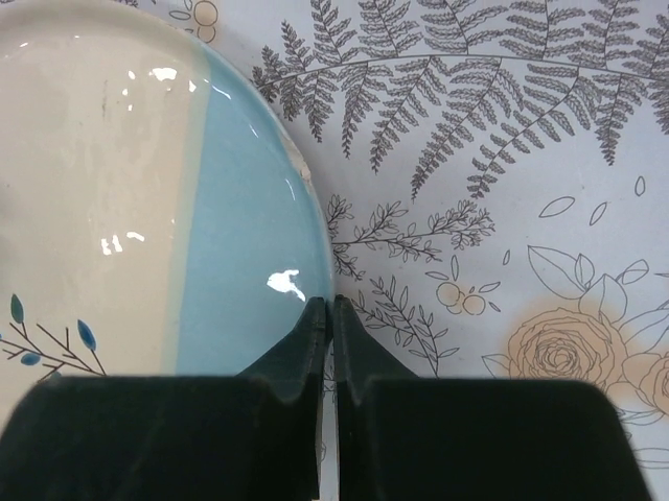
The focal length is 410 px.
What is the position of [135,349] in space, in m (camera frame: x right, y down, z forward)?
(-0.087, 0.041, 0.178)

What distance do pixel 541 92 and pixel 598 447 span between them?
0.460ft

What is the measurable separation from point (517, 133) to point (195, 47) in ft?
0.399

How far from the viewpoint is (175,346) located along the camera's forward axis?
0.573 ft

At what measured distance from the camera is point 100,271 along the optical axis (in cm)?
17.7

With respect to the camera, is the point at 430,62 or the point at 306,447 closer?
the point at 306,447

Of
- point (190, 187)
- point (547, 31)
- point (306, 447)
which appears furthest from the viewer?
point (190, 187)

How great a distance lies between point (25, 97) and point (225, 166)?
0.306 feet

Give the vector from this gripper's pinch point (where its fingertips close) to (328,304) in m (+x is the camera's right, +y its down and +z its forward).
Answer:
(-0.001, -0.001, 0.000)

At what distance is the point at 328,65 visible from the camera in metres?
0.157

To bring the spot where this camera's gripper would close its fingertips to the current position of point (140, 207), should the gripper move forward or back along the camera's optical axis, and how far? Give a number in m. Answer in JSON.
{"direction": "forward", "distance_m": 0.019}

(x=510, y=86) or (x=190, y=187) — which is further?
(x=190, y=187)

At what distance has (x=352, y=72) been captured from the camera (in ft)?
0.509

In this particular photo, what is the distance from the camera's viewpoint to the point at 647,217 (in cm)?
13.8

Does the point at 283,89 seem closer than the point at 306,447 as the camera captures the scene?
No

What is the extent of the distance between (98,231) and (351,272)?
0.109 m

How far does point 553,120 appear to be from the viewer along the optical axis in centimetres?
14.1

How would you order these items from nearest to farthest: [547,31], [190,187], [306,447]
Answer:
[306,447] → [547,31] → [190,187]

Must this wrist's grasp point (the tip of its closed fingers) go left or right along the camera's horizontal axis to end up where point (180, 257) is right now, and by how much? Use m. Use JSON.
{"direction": "left", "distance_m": 0.062}

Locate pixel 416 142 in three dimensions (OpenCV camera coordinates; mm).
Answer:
(31, -42, 153)

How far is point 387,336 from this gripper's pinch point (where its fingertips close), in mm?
33

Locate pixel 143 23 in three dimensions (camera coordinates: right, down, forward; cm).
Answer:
(-7.2, -8.7, 15.2)

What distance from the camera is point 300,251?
0.156 meters

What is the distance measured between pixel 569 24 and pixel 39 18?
0.642 ft

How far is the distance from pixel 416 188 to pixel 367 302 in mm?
50

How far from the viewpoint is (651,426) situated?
5.84 inches

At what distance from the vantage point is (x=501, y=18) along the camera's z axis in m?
0.140
